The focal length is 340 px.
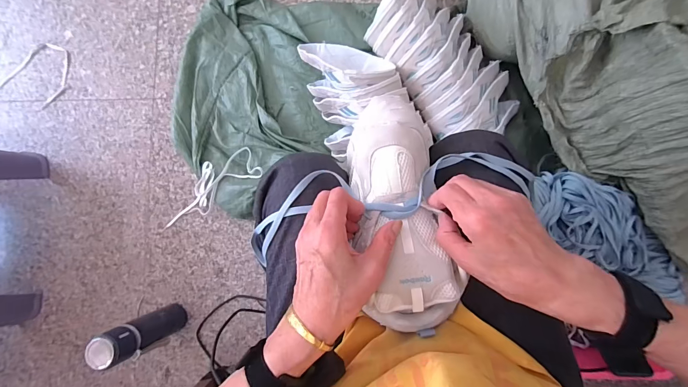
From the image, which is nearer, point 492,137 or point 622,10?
point 492,137

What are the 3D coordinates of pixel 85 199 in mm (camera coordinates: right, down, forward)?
(-639, 16, 839)

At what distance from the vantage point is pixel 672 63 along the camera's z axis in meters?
0.483

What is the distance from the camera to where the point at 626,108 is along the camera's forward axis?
54.9cm

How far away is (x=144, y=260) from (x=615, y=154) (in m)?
1.005

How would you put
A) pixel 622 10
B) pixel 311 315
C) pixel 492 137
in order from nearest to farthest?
1. pixel 311 315
2. pixel 492 137
3. pixel 622 10

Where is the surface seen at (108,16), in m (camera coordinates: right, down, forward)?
(-0.624, -0.469, 0.902)

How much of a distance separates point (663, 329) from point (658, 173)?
43.0 centimetres

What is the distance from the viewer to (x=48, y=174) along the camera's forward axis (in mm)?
846

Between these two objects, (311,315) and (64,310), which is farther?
(64,310)

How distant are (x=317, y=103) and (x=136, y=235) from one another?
541 millimetres

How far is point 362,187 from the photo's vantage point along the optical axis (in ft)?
1.280

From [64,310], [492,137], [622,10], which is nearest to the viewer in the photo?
[492,137]

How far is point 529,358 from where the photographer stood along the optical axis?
0.347 metres

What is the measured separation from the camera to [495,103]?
72.9 centimetres

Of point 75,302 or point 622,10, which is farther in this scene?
point 75,302

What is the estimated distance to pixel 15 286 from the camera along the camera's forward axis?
32.03 inches

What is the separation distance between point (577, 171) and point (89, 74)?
116.2 centimetres

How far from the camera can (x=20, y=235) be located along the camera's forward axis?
2.717 feet

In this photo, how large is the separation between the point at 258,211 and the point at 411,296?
0.210 metres

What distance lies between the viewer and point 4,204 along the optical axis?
0.857m

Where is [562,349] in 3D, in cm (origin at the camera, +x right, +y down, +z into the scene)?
(23.5, 16.8, 36.6)

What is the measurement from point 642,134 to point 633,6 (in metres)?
0.193
